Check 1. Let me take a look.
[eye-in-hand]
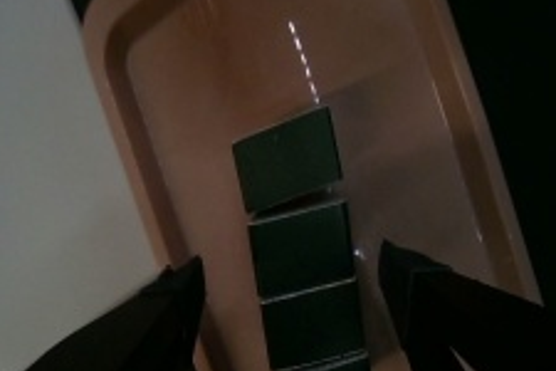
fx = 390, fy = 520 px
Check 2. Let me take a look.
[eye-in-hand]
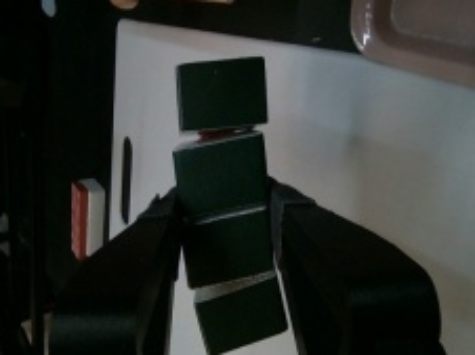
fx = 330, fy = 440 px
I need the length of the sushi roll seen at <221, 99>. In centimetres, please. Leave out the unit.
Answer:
3.5
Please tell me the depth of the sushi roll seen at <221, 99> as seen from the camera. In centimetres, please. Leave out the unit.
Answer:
13.0
